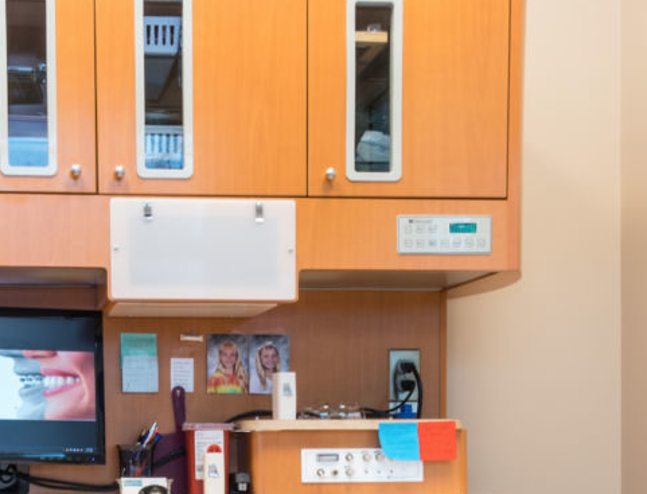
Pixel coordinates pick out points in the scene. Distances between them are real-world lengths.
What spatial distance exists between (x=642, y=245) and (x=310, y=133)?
1.01 metres

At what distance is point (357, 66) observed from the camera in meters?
2.67

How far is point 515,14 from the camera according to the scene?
8.96 ft

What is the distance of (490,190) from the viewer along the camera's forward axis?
8.78ft

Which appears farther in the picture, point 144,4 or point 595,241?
point 595,241

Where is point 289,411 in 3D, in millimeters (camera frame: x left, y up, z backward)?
(84, -409, -2718)

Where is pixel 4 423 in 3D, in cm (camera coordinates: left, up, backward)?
(77, -42, -256)

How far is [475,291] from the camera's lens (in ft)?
9.54

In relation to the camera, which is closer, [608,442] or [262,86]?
[262,86]

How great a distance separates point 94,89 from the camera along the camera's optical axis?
2.54 meters

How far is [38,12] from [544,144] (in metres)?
1.45

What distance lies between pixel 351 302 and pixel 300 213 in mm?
455

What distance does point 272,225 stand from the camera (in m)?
2.56

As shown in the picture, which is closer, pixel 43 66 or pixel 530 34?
pixel 43 66

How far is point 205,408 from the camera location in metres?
2.87

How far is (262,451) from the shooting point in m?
2.52

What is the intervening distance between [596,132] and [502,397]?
2.58 feet

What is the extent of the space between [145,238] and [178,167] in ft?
0.62

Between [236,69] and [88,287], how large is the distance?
701mm

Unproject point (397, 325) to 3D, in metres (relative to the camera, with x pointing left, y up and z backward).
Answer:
(-0.20, -0.21, -2.99)

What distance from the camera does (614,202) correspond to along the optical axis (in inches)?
125
